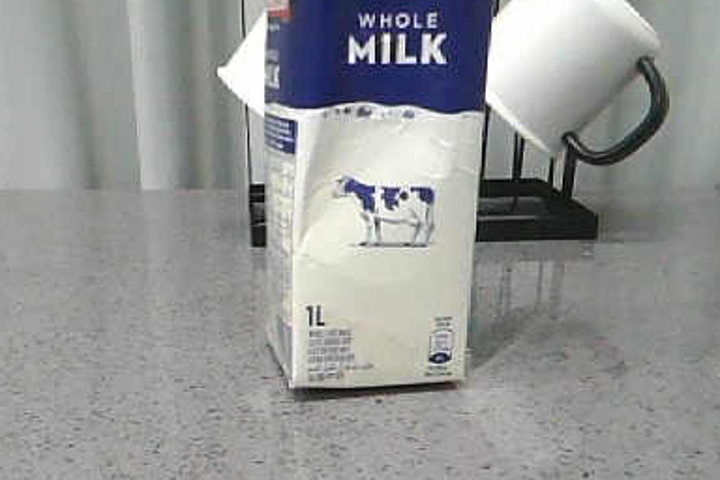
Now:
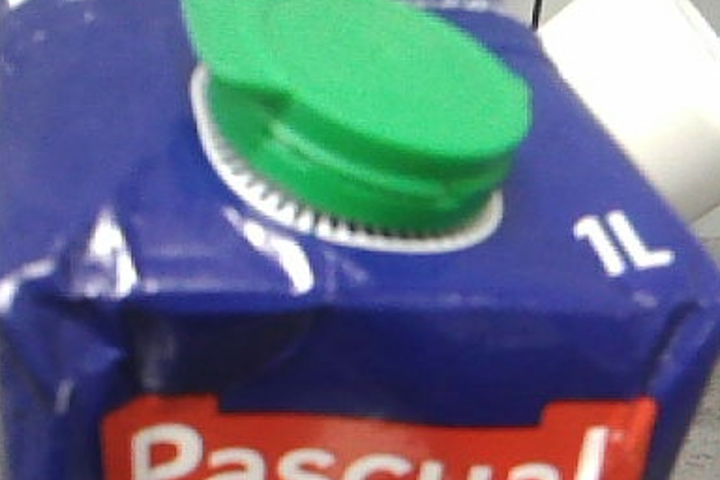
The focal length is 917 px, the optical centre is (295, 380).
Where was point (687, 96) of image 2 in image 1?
[585, 0]
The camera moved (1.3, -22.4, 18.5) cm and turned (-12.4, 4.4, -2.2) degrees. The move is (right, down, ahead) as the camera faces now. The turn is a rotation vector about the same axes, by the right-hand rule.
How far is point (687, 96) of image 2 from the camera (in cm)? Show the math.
Same point in image 1: (585, 0)
Lens distortion: small
Corrected for the turn = (585, 0) rotated by (12.4, -4.4, 2.2) degrees = (559, -235)
Shift in y = -235 - 96 = -331 px
Pixels from centre = -235 - 380 = -615 px
Depth = (focal length × move down - pixels from centre × move ahead) / shift = (917 × (-22.4) - (-615) × 18.5) / (-331) = (-20540.8 - (-11377.5)) / (-331) = -9163.3 / (-331) = 27.7 cm
